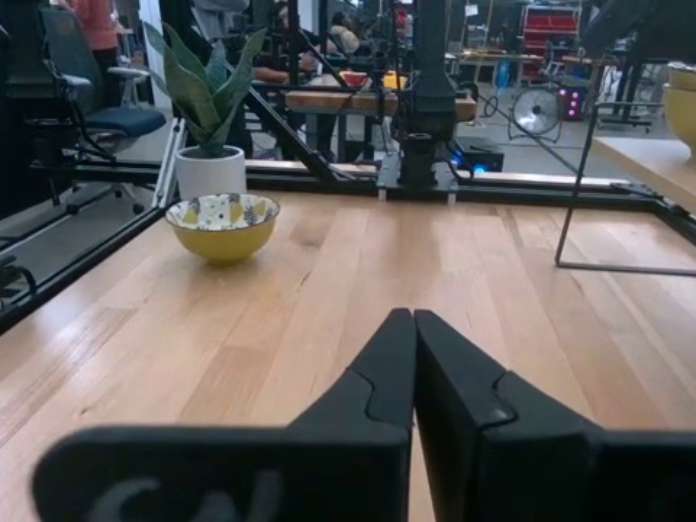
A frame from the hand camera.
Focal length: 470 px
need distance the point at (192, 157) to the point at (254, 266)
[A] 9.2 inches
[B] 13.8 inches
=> [A]
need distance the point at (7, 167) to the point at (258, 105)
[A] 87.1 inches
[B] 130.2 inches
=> [A]
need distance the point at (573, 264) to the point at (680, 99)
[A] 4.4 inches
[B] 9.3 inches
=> [B]
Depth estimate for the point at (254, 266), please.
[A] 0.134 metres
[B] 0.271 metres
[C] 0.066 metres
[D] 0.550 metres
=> [D]
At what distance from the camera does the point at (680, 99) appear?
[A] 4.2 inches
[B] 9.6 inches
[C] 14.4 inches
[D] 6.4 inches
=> [C]
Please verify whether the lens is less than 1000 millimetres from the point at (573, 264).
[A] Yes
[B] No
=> [A]
